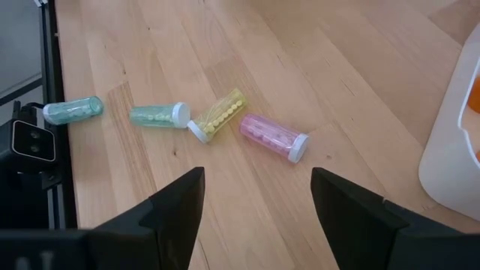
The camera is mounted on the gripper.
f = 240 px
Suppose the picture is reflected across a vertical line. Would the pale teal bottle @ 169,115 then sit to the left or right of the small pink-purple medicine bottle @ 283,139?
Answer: right
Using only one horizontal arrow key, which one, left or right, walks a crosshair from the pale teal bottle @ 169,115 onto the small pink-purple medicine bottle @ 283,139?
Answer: right
